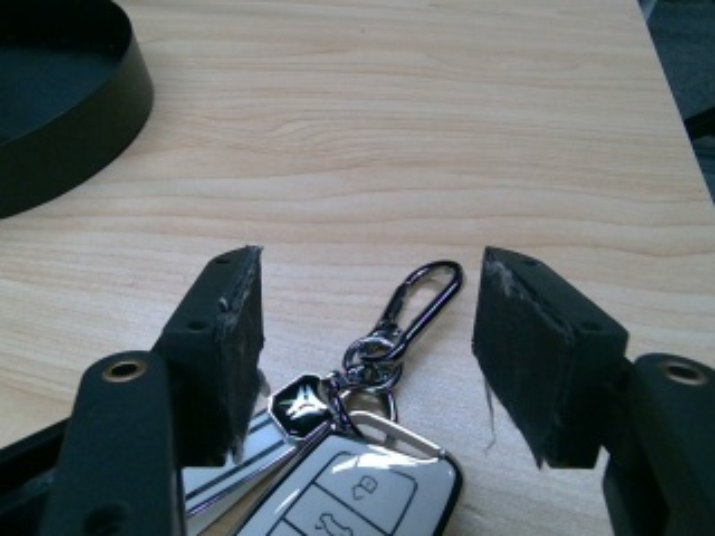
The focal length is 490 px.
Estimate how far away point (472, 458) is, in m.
0.129
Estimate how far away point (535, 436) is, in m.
0.078
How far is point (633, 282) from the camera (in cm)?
16.2
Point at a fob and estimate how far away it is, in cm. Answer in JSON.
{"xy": [360, 487], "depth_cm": 11.4}
